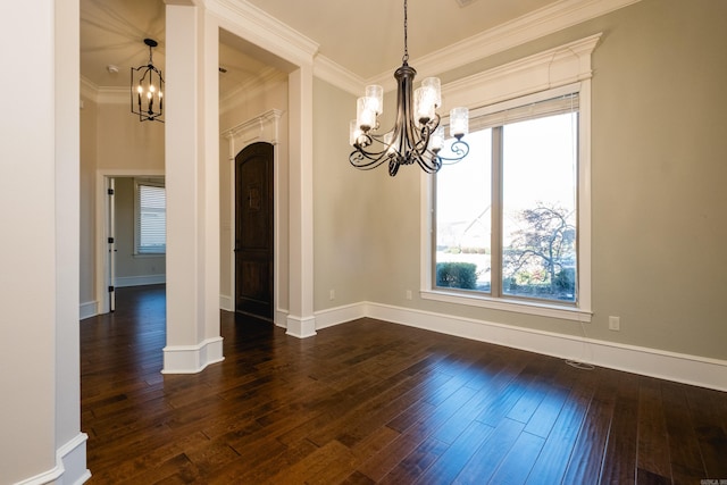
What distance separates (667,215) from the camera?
96.5 inches

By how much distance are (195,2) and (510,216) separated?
11.6 ft

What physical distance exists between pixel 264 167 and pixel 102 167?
2547 mm

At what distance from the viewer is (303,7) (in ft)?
9.59

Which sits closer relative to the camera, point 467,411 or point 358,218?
point 467,411

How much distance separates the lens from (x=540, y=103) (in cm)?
307

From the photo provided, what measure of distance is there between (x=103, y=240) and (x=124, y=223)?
3.21 m

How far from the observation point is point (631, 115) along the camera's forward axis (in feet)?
8.50

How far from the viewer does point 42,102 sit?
1223 mm

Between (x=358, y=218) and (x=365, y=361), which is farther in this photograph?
(x=358, y=218)

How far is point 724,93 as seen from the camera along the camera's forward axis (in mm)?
2250

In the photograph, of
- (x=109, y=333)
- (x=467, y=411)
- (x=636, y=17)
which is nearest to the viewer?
(x=467, y=411)

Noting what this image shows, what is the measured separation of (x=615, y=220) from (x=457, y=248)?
5.02 ft

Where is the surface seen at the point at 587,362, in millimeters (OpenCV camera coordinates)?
(2004, 1075, 2756)

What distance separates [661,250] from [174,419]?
3.75 metres

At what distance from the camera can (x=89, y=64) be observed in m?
3.99

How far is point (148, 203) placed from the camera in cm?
763

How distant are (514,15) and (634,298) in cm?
284

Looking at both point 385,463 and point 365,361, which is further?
point 365,361

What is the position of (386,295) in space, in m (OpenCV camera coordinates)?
(0.32, 0.74, 4.29)

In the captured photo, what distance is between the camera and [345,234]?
164 inches

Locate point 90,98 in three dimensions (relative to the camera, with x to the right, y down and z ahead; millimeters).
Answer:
(-4002, -2113, 4520)

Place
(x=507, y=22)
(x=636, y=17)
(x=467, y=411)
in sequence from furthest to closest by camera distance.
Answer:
(x=507, y=22)
(x=636, y=17)
(x=467, y=411)
